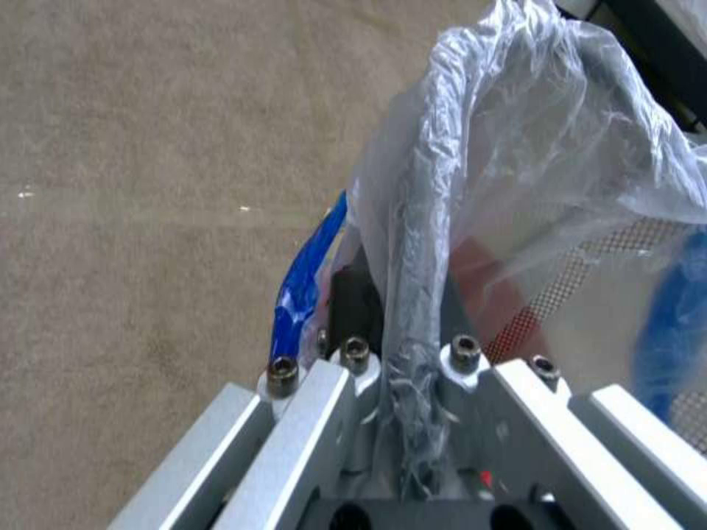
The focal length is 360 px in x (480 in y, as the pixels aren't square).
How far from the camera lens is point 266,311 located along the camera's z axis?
547 millimetres

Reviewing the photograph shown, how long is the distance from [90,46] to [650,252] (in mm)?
799

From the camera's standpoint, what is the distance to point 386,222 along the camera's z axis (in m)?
0.116

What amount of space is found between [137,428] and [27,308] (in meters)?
0.169

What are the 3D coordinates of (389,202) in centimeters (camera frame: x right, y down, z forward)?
(1.1, -1.5, 11.4)

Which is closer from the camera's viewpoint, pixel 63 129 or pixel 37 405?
pixel 37 405

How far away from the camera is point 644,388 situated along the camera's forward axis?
0.184 metres

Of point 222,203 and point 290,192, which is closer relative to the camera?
point 222,203

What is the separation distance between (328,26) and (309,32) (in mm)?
81

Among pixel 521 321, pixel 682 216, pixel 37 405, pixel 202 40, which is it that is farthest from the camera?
pixel 202 40

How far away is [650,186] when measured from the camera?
0.496 feet

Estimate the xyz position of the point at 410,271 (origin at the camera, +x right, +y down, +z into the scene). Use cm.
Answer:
(1.6, 0.2, 10.1)

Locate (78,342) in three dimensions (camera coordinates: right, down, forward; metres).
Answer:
(-0.332, 0.071, 0.427)

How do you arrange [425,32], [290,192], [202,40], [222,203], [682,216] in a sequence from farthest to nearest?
[425,32], [202,40], [290,192], [222,203], [682,216]

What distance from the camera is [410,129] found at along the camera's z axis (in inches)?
4.33

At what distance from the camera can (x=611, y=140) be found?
0.146 m

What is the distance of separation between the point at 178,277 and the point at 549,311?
475 mm

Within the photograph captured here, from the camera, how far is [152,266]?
19.79 inches

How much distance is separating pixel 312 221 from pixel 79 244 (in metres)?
0.344

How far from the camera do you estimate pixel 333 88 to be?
872mm

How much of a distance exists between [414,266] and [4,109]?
679mm

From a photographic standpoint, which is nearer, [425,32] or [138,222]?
[138,222]

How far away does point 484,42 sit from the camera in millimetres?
120
